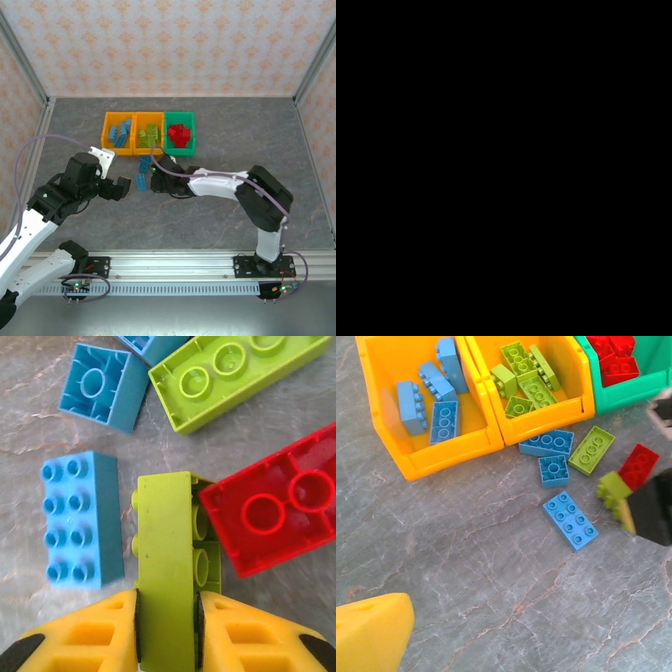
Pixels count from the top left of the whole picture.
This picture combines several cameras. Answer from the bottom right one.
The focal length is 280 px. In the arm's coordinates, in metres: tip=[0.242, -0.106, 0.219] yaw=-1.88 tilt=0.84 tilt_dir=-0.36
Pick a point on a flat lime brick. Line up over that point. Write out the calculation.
Flat lime brick: pixel (591, 449)
Spot straight below the gripper: (542, 613)
Offset right in the picture: about 0.063 m
Offset up in the picture: about 0.193 m
Picture right, in the arm's axes = (cos(yaw), sin(yaw)) = (cos(-1.88), sin(-1.88)) = (-0.304, -0.953)
Picture up, in the arm's axes = (-sin(yaw), cos(yaw)) = (0.953, -0.304)
Move = offset right * picture right + offset up * picture up = 0.063 * (-0.304, -0.953) + 0.193 * (0.953, -0.304) = (0.165, -0.119) m
Goal = tip + move = (0.242, -0.106) + (0.165, -0.119) = (0.407, -0.225) m
Distance to move = sqrt(0.165^2 + (-0.119)^2) = 0.203 m
Already lined up (within 0.02 m)? 0.203 >= 0.02, so no
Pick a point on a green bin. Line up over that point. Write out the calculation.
Green bin: pixel (626, 395)
Spot straight below the gripper: (542, 613)
Offset right in the picture: about 0.106 m
Offset up in the picture: about 0.253 m
Picture right, in the arm's axes = (cos(yaw), sin(yaw)) = (cos(-1.88), sin(-1.88)) = (-0.304, -0.953)
Picture up, in the arm's axes = (-sin(yaw), cos(yaw)) = (0.953, -0.304)
Move = offset right * picture right + offset up * picture up = 0.106 * (-0.304, -0.953) + 0.253 * (0.953, -0.304) = (0.209, -0.178) m
Goal = tip + move = (0.242, -0.106) + (0.209, -0.178) = (0.451, -0.284) m
Distance to move = sqrt(0.209^2 + (-0.178)^2) = 0.275 m
Already lined up (within 0.02 m)? 0.275 >= 0.02, so no
